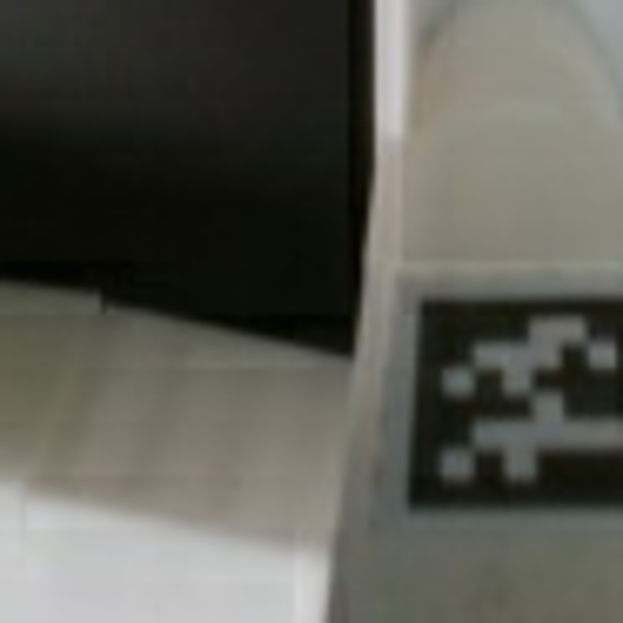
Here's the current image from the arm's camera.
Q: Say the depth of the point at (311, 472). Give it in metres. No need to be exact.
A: About 0.14 metres.
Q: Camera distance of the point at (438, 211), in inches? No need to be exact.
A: It's about 4 inches away.
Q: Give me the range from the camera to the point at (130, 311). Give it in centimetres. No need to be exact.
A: 16 centimetres from the camera.
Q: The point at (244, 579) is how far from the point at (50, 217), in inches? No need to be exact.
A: ~2 inches
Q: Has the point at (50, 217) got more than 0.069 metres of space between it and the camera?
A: yes
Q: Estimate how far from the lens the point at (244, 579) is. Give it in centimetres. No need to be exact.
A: The point at (244, 579) sits about 14 centimetres away.
